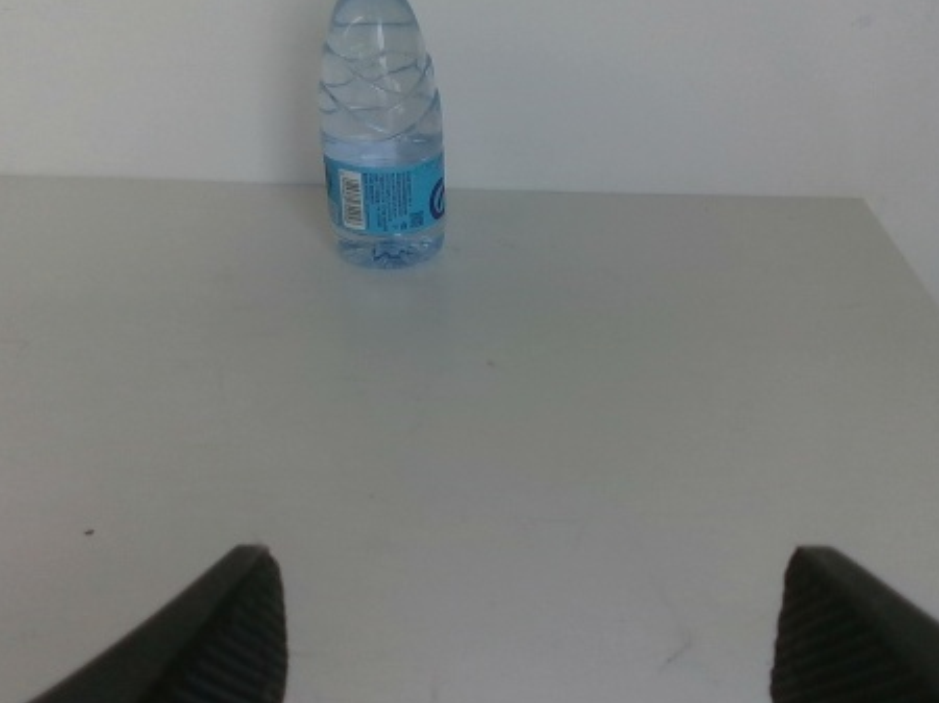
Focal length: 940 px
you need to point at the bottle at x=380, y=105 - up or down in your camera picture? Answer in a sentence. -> In the wrist camera image, pointing straight at the bottle at x=380, y=105 requires the gripper to move up.
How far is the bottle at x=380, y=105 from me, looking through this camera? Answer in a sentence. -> By my estimate, the bottle at x=380, y=105 is 0.489 m from the camera.
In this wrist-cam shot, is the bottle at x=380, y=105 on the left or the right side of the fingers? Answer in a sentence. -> To reach the bottle at x=380, y=105, the hand has to go left.
